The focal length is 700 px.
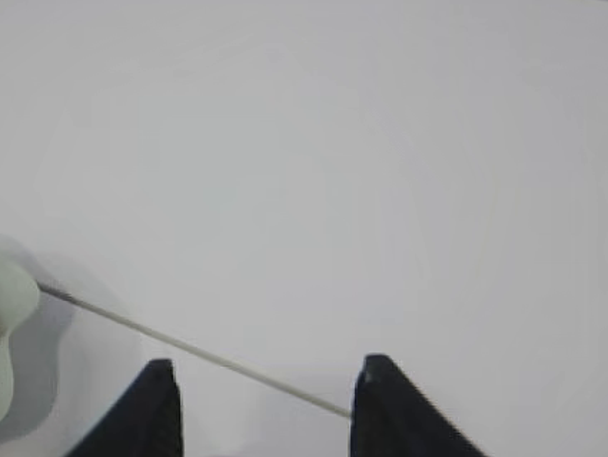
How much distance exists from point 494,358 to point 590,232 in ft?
0.45

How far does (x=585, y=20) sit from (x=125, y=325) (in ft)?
1.82

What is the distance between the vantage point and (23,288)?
386mm

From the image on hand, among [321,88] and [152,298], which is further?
[321,88]

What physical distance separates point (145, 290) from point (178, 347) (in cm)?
5.2

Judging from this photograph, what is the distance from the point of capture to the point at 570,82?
63.3cm

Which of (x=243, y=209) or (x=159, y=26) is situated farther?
(x=159, y=26)

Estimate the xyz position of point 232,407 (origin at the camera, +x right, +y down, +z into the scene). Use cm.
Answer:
(-3.9, 9.8, 38.5)

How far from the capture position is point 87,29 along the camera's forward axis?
0.70 metres

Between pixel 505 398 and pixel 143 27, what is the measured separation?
0.51 m

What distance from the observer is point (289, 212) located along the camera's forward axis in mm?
502

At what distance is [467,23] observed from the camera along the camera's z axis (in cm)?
71.3

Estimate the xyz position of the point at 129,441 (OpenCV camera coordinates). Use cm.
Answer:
(-2.2, 2.7, 8.8)

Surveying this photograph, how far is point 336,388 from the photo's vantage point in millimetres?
394

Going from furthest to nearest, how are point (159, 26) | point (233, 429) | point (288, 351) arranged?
point (159, 26) > point (288, 351) > point (233, 429)

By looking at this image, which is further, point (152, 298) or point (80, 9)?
point (80, 9)

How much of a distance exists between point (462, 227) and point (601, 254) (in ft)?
0.29

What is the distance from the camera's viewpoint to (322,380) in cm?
39.8

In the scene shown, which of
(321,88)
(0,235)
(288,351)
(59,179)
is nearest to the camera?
(288,351)

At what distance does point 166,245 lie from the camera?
47.5 centimetres

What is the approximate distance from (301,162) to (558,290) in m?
0.21

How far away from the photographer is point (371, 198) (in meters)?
0.51

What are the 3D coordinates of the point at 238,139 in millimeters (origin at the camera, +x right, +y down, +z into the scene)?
(-53, -72, 565)
